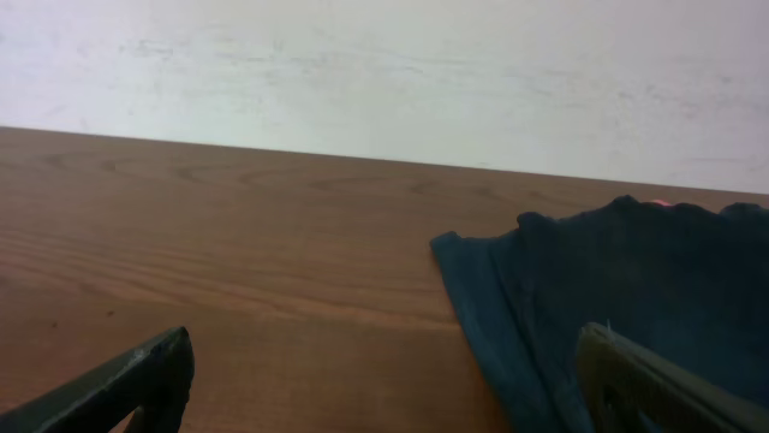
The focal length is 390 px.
The navy cloth at pixel column 653, row 270: how far in front of the fingers, along the direction the hand points? A rough figure will do.
The navy cloth at pixel column 653, row 270: 24 cm.
Am I to the right of the navy cloth at pixel column 653, row 270, meaning I should slide left? (yes/no)
No
